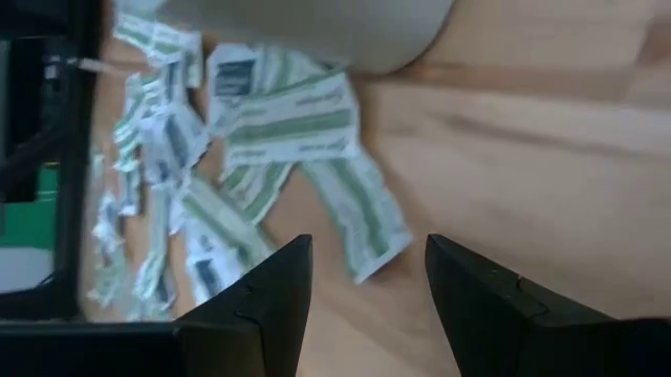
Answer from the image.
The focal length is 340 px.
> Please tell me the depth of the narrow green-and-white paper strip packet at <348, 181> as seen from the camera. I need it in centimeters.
13.4 cm.
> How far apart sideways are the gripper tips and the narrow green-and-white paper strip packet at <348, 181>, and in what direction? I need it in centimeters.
Left 0.8 cm.
